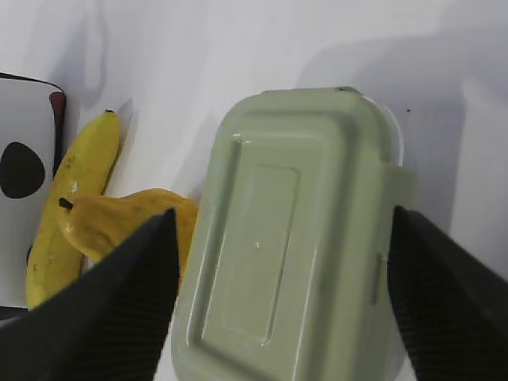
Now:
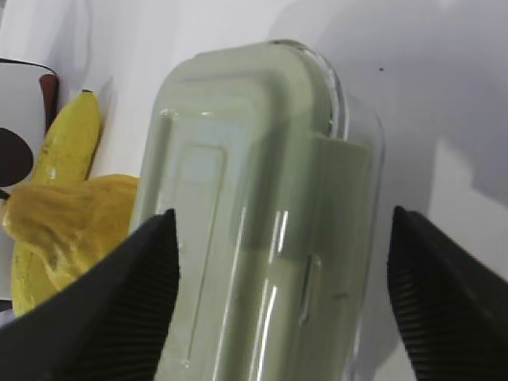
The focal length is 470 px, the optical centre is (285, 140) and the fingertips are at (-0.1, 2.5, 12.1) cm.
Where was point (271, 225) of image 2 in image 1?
[347, 230]
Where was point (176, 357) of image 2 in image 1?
[255, 336]
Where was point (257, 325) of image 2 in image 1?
[338, 308]
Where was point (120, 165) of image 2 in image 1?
[141, 180]
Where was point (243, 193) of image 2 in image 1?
[320, 205]
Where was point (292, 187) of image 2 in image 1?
[364, 202]
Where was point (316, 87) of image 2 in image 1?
[381, 126]
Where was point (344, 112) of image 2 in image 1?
[399, 145]
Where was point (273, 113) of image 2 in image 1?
[346, 145]
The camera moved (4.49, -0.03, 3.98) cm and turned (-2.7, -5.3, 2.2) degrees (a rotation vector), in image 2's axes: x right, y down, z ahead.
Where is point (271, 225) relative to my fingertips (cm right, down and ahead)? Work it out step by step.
Same point in image 1: (347, 230)
Lens distortion: small
Corrected for the turn = (347, 230) rotated by (2.7, 5.3, -2.2) degrees = (394, 205)
Disparity in x = 394 - 271 = 123 px
Pixels from centre = 394 - 285 = 109 px
Depth = (focal length * move right - pixels from centre * move ahead) / disparity = (470 * 4.49 - 109 * 3.98) / 123 = (2110.3 - 433.82) / 123 = 1676.48 / 123 = 13.6 cm
Right of the camera = (x - centre x) * depth / focal length = (271 - 285) * 13.6 / 470 = -0.4 cm
Down from the camera = (y - centre y) * depth / focal length = (225 - 140) * 13.6 / 470 = 2.5 cm
From the fingertips = (right, down, depth) - fingertips = (-0.4, 2.5, 13.6) - (-0.1, 2.5, 12.1) = (-0.3, 0.0, 1.5) cm
If I closed now, would that point be between the fingertips? maybe
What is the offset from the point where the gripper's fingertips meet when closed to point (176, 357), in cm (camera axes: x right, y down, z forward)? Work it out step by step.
Same point in image 1: (255, 336)
Lens distortion: small
Corrected for the turn = (255, 336) rotated by (2.7, 5.3, -2.2) degrees = (306, 310)
Disparity in x = 306 - 176 = 130 px
Pixels from centre = 306 - 285 = 21 px
Depth = (focal length * move right - pixels from centre * move ahead) / disparity = (470 * 4.49 - 21 * 3.98) / 130 = (2110.3 - 83.58) / 130 = 2026.72 / 130 = 15.6 cm
Right of the camera = (x - centre x) * depth / focal length = (176 - 285) * 15.6 / 470 = -3.6 cm
Down from the camera = (y - centre y) * depth / focal length = (357 - 140) * 15.6 / 470 = 7.2 cm
From the fingertips = (right, down, depth) - fingertips = (-3.6, 7.2, 15.6) - (-0.1, 2.5, 12.1) = (-3.5, 4.7, 3.5) cm
If I closed now, would that point be between the fingertips? no
